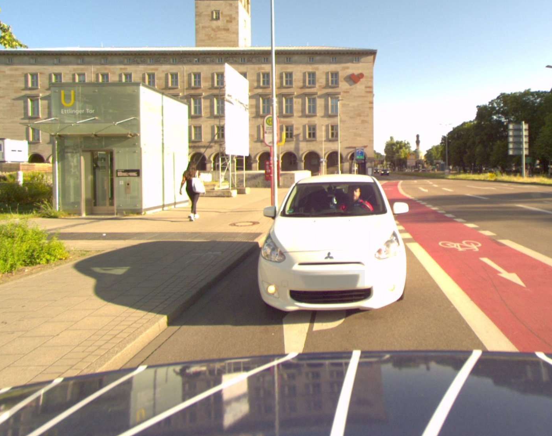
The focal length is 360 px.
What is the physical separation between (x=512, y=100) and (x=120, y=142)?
75.9m

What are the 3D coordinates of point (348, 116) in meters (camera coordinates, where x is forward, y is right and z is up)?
(53.24, 11.59, 15.84)

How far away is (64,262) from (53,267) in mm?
539

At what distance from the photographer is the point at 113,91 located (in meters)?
12.3

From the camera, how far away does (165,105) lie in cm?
1366

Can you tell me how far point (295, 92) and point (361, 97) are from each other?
10336 millimetres

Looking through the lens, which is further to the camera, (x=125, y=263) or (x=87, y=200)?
(x=87, y=200)

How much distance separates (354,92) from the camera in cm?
5248

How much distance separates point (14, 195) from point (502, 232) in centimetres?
1740

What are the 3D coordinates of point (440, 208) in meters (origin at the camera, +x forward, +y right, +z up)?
(12.98, 6.48, 0.30)

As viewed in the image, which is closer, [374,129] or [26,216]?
[26,216]

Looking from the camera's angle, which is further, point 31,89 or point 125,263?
point 31,89

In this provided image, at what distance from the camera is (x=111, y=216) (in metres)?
13.4

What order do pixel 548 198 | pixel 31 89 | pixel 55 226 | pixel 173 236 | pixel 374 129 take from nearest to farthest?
pixel 173 236
pixel 55 226
pixel 548 198
pixel 374 129
pixel 31 89

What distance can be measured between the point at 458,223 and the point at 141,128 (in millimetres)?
10321

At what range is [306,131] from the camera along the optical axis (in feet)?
180

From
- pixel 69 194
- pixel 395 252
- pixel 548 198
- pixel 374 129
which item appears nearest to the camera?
pixel 395 252

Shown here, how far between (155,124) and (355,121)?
44.7 m

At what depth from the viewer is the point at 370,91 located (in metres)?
52.0

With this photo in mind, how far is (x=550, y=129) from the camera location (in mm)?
45085

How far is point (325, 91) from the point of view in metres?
53.5

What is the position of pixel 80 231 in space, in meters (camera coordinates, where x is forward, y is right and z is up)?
(10.67, -4.77, -0.25)

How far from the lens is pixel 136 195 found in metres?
12.7
